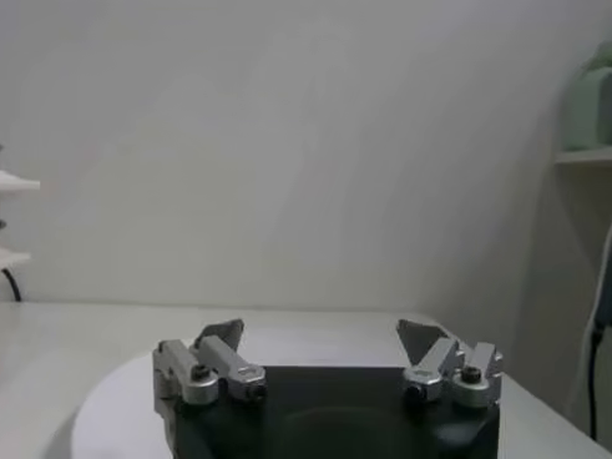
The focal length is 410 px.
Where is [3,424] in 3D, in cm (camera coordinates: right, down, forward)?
(-24.4, 15.7, 32.3)

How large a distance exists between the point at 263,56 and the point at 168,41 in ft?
0.457

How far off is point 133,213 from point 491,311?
0.624m

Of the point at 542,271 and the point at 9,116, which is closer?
the point at 9,116

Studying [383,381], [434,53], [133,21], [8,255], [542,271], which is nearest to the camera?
[383,381]

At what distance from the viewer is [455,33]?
64.5 cm

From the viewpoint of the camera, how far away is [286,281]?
666 millimetres

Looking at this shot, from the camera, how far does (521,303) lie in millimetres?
727

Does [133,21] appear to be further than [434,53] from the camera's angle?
No

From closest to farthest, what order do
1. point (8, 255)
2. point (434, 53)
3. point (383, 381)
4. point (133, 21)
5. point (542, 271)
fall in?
point (383, 381) → point (8, 255) → point (133, 21) → point (434, 53) → point (542, 271)

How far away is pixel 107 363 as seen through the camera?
1.442ft

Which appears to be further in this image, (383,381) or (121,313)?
(121,313)

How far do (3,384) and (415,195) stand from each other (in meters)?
0.589

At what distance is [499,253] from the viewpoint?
0.708 meters

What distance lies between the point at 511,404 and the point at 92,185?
616mm

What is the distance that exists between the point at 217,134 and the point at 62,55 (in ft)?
0.800

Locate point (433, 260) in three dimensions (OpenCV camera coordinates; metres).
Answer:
(0.216, 0.052, 0.694)

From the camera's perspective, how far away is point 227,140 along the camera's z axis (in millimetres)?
625

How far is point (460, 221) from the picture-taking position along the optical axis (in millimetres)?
691

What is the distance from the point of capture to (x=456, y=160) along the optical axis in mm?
675

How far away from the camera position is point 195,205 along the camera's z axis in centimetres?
63.2

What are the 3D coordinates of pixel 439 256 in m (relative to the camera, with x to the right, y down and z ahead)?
(0.226, 0.046, 0.695)

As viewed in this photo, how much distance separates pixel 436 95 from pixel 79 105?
0.548 meters
